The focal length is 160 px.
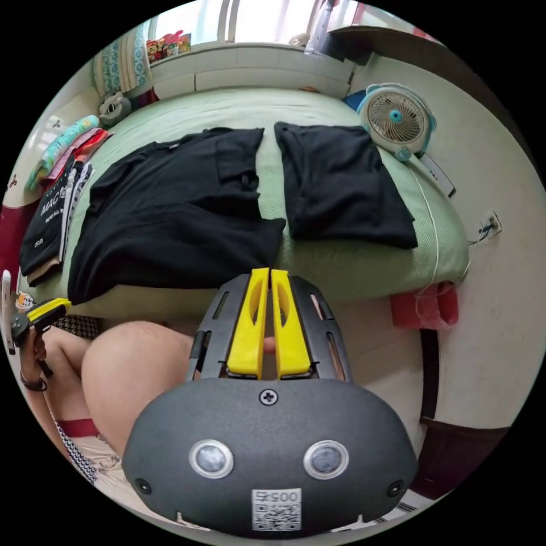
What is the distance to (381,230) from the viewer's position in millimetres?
252

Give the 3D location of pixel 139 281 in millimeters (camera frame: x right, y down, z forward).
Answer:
(-239, 9, 223)

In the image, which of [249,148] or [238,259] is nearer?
[238,259]

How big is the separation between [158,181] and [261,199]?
279mm

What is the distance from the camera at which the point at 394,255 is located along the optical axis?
29.8cm

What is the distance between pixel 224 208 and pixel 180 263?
12.5 cm

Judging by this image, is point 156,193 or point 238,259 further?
point 156,193

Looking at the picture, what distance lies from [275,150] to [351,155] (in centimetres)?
20.0

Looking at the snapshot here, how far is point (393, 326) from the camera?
833mm

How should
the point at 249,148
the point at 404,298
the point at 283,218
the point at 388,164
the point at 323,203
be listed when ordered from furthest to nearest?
the point at 404,298, the point at 388,164, the point at 249,148, the point at 283,218, the point at 323,203

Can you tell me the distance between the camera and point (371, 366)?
2.461ft

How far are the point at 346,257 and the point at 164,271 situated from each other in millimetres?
325

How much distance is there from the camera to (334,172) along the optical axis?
0.29m

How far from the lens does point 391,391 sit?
0.69 meters

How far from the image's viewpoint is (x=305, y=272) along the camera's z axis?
0.28 meters

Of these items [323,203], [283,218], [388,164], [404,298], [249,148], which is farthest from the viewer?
[404,298]

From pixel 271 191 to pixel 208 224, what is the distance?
142 millimetres

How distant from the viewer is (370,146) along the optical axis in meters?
0.34

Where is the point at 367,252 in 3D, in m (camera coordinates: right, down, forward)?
(0.187, -0.049, 0.287)

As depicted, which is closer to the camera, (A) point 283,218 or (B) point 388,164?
(A) point 283,218

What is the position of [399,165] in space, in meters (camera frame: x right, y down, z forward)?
(0.505, -0.445, 0.425)

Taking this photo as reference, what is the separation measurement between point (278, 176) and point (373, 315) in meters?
0.93

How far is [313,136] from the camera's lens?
0.30 m
